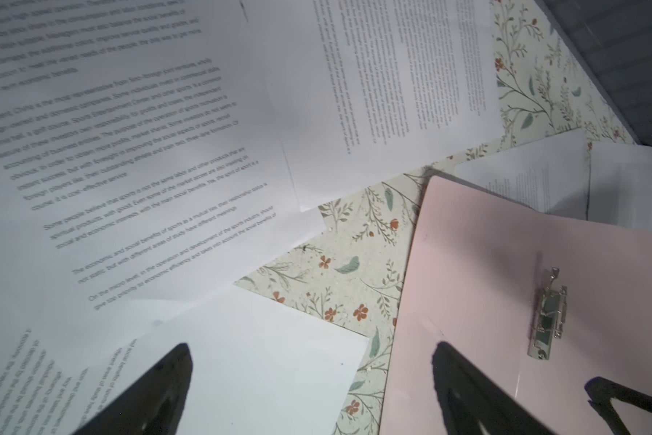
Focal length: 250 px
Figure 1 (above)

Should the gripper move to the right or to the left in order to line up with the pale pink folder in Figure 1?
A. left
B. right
B.
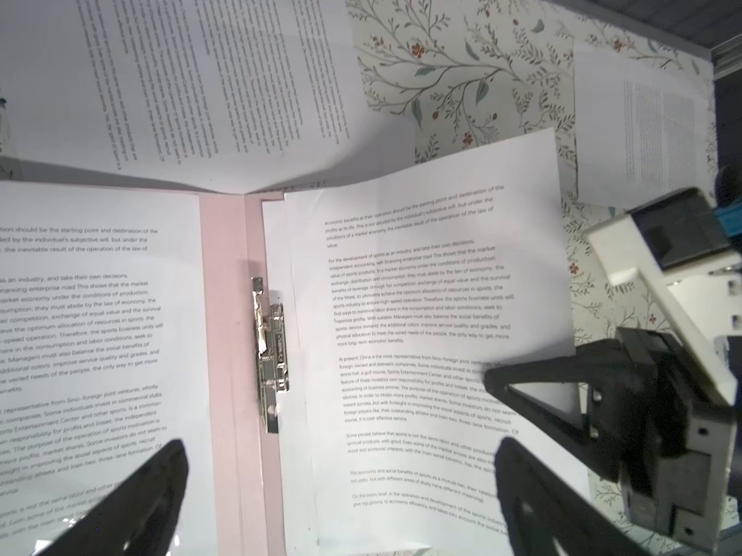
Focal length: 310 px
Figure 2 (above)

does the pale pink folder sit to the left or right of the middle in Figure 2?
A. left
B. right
A.
